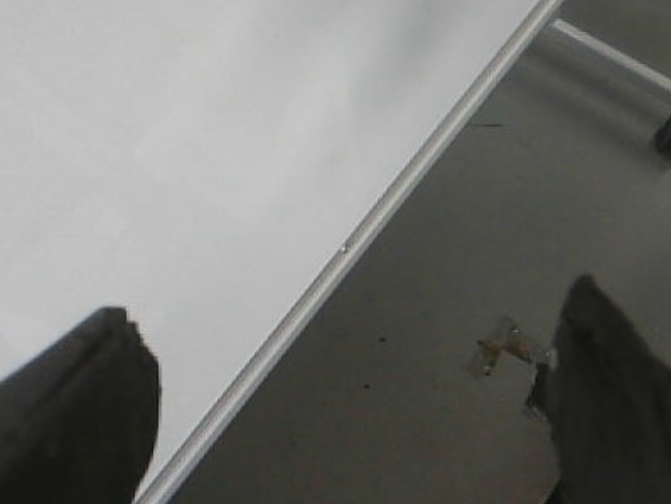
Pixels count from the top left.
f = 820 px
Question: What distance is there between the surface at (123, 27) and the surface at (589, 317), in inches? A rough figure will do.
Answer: 12 inches

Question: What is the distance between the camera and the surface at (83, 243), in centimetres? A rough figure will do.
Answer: 38 centimetres

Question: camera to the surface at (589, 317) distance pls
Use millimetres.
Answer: 107 millimetres

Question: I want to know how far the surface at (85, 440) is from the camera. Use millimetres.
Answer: 97 millimetres

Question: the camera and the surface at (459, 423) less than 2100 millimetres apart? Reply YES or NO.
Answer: YES

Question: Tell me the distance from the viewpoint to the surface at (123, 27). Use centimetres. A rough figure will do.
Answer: 36 centimetres

